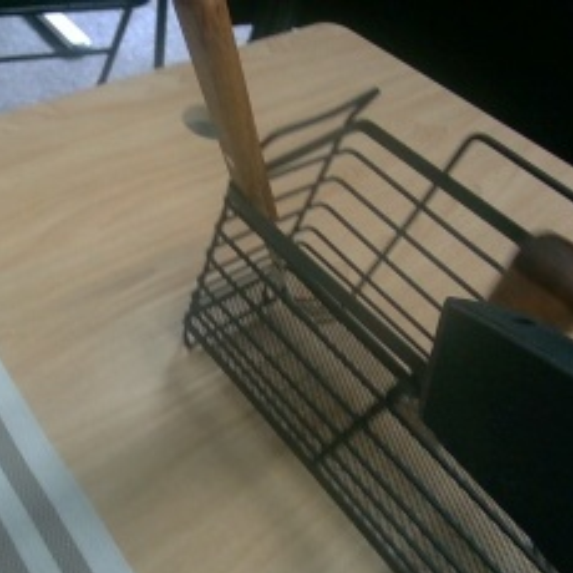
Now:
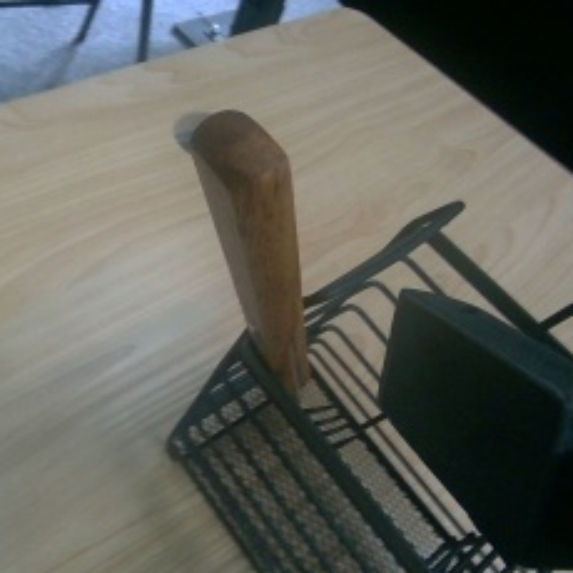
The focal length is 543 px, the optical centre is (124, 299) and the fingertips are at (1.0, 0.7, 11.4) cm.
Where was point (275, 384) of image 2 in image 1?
[252, 211]
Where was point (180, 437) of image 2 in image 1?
[197, 324]
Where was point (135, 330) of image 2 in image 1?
[157, 257]
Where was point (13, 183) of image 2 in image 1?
[53, 156]
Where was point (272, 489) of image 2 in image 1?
[279, 368]
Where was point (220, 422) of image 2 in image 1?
[228, 315]
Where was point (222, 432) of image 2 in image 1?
[232, 323]
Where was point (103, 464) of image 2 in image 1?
[133, 350]
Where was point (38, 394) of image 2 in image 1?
[77, 303]
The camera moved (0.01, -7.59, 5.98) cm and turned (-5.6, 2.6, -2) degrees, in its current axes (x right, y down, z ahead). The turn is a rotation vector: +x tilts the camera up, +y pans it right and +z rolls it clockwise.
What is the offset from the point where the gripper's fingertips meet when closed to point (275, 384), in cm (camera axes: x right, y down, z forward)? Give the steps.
In image 1: (252, 211)
Lens distortion: small
Corrected for the turn = (252, 211) rotated by (5.6, -2.6, 2) degrees = (233, 161)
Disparity in y = 161 − 384 = -223 px
Pixels from centre = 161 − 299 = -138 px
Depth = (focal length × move down − pixels from centre × move ahead) / disparity = (543 × (-7.59) − (-138) × 5.98) / (-223) = (-4121.37 − (-825.24)) / (-223) = -3296.13 / (-223) = 14.8 cm
Right of the camera = (x − centre x) × depth / focal length = (275 − 124) × 14.8 / 543 = 4.1 cm
Down from the camera = (y − centre y) × depth / focal length = (384 − 299) × 14.8 / 543 = 2.3 cm
From the fingertips = (right, down, depth) − fingertips = (4.1, 2.3, 14.8) − (1.0, 0.7, 11.4) = (3.1, 1.6, 3.4) cm
If I closed now, would that point be between the fingertips? no
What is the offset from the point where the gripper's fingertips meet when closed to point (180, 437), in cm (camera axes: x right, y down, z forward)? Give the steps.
In image 1: (197, 324)
Lens distortion: small
Corrected for the turn = (197, 324) rotated by (5.6, -2.6, 2) degrees = (172, 273)
Disparity in y = 273 − 437 = -164 px
Pixels from centre = 273 − 299 = -26 px
Depth = (focal length × move down − pixels from centre × move ahead) / disparity = (543 × (-7.59) − (-26) × 5.98) / (-164) = (-4121.37 − (-155.48)) / (-164) = -3965.89 / (-164) = 24.2 cm
Right of the camera = (x − centre x) × depth / focal length = (180 − 124) × 24.2 / 543 = 2.5 cm
Down from the camera = (y − centre y) × depth / focal length = (437 − 299) × 24.2 / 543 = 6.2 cm
From the fingertips = (right, down, depth) − fingertips = (2.5, 6.2, 24.2) − (1.0, 0.7, 11.4) = (1.5, 5.5, 12.8) cm
If I closed now, would that point be between the fingertips? no
